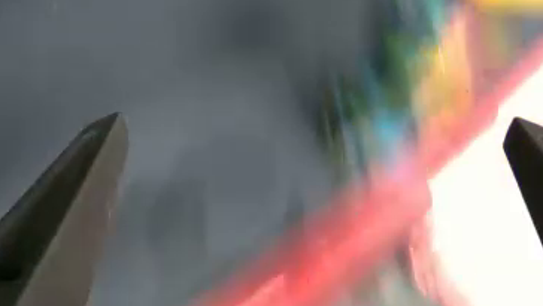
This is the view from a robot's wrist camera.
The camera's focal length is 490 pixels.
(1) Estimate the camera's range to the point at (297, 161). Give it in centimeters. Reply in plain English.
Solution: Depth: 34.3 cm.
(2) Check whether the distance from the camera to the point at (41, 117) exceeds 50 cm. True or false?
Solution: False
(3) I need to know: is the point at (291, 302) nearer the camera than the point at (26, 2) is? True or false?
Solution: True
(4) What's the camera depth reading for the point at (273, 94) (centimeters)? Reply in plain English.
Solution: Depth: 36.9 cm.
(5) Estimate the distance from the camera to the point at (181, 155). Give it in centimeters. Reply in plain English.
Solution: That's 34.1 cm.
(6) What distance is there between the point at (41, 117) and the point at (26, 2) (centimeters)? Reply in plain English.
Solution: They're about 9.8 cm apart.
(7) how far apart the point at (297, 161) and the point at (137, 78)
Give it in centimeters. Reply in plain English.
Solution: Best guess: 13.7 cm.
